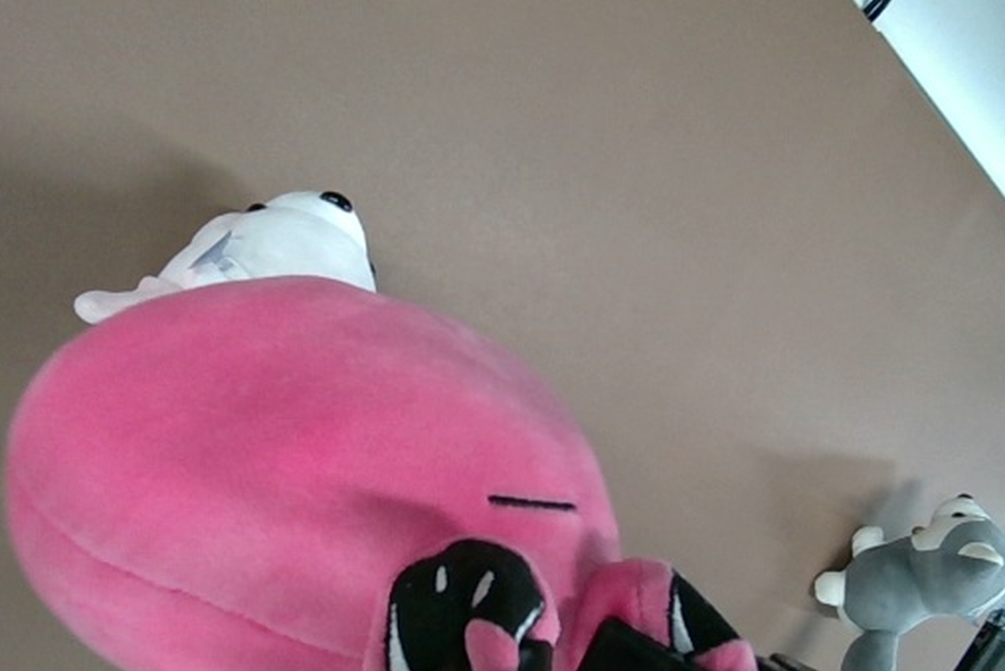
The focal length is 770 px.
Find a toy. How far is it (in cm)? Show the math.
Position in the image: (956, 567)
Edge pixels: (854, 625), (1002, 533)
Apparent size = √((1002 − 854)² + (625 − 533)²) = 174 px
True size ≈ 18.7 cm
Depth = focal length × true size / apparent size = 770 × 18.7 / 174 = 82.8 cm
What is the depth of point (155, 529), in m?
0.187
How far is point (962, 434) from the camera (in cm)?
94.1
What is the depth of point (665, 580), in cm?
21.2
